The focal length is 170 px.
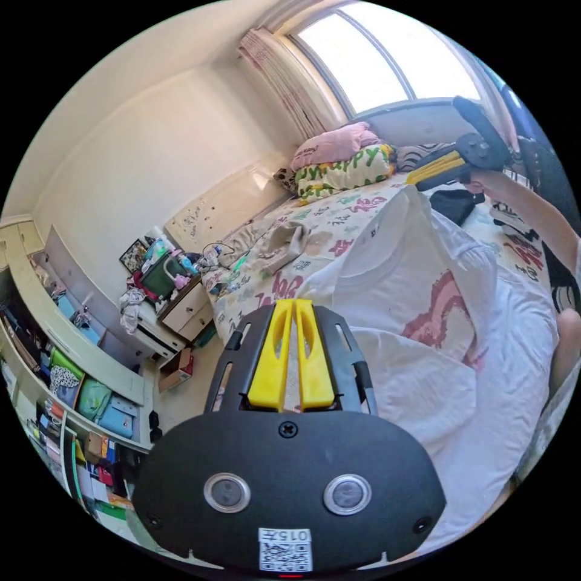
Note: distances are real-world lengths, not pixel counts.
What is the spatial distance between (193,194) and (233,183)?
46.8 cm

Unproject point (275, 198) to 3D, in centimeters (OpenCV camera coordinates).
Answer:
(-21.8, -114.6, 181.3)

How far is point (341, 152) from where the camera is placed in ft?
3.436

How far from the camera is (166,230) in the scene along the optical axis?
4.612ft

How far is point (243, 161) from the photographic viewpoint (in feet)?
5.147

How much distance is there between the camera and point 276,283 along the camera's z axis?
2.240 ft

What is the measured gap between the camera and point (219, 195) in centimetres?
156.2

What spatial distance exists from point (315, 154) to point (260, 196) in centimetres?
79.5

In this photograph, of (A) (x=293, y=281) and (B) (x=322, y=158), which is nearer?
(A) (x=293, y=281)

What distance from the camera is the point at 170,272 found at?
129.6cm

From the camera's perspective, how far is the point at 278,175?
1.664 meters

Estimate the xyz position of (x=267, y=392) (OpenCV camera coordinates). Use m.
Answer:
(-0.011, 0.039, 0.062)

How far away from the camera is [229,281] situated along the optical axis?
3.123 feet

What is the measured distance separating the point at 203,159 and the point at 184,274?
1.303 meters

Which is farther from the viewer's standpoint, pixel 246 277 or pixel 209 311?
pixel 209 311

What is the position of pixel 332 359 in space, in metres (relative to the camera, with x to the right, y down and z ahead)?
(0.018, 0.030, 0.076)

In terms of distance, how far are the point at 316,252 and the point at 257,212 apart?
1.420 metres

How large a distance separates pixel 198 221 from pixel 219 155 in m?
0.818

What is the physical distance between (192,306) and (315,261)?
3.915 feet

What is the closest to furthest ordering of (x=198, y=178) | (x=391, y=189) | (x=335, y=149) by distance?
(x=391, y=189)
(x=335, y=149)
(x=198, y=178)

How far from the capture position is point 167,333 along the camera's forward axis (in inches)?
51.75

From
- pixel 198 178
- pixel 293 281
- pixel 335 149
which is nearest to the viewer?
pixel 293 281

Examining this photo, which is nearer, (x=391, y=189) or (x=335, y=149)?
(x=391, y=189)
